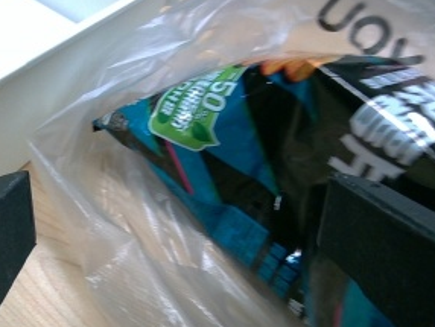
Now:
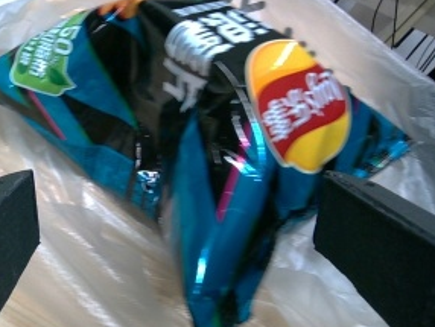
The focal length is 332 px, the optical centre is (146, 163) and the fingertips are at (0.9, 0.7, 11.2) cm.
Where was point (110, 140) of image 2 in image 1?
[242, 202]
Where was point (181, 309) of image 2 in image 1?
out of view
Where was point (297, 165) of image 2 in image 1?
out of view
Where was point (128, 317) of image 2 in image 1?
out of view
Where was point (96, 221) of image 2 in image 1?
[217, 289]
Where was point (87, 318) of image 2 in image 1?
out of view
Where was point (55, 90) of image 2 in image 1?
[196, 145]
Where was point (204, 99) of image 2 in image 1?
[401, 190]
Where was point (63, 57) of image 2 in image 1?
[212, 112]
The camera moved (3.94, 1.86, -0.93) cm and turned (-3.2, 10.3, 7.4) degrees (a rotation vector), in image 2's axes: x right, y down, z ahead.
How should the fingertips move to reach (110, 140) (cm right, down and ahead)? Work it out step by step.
Same point in image 1: (242, 202)
Lens distortion: small
With the camera's turn undone = (242, 202) rotated by (3.2, -10.3, -7.4) degrees = (183, 174)
Parallax in x = 183 - 110 = 73 px
Pixels from centre = 183 - 146 = 37 px
Depth = (focal length * move right - pixels from centre * move ahead) / parallax = (332 * 3.94 - 37 * (-0.93)) / 73 = (1308.08 - (-34.41)) / 73 = 1342.49 / 73 = 18.4 cm
Right of the camera = (x - centre x) * depth / focal length = (110 - 146) * 18.4 / 332 = -2.0 cm
Down from the camera = (y - centre y) * depth / focal length = (140 - 163) * 18.4 / 332 = -1.3 cm
From the fingertips = (right, down, depth) - fingertips = (-2.0, -1.3, 18.4) - (0.9, 0.7, 11.2) = (-2.9, -2.0, 7.2) cm
Is that point where the fingertips would close? no
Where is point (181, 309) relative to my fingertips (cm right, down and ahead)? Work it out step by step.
Same point in image 1: out of view, so can't triangulate
Depth by eye ≈ 17.0 cm
Right of the camera = (x - centre x) * depth / focal length = (181 - 146) * 17.0 / 332 = 1.8 cm
Down from the camera = (y - centre y) * depth / focal length = (309 - 163) * 17.0 / 332 = 7.5 cm
From the fingertips = (right, down, depth) - fingertips = (1.8, 7.5, 17.0) - (0.9, 0.7, 11.2) = (0.9, 6.8, 5.8) cm
Is that point where the fingertips would close? no
